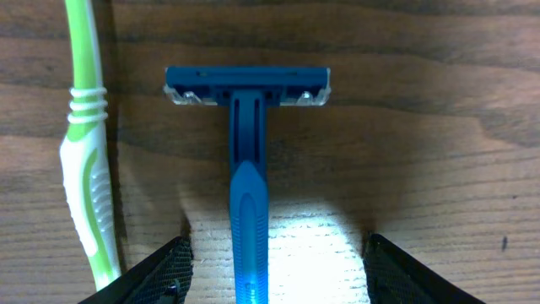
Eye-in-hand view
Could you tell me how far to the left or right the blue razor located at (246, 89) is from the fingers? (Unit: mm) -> left by 5 millimeters
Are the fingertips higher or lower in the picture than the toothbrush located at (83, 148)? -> lower
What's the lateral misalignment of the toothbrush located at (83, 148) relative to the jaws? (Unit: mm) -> left by 49 millimeters
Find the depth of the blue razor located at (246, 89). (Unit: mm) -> 68 millimeters
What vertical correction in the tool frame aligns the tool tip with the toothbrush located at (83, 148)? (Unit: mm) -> up by 42 millimeters
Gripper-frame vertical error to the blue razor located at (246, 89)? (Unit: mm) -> up by 56 millimeters
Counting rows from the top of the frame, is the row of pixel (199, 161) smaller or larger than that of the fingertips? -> smaller
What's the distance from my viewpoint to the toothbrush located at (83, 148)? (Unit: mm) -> 72 millimeters
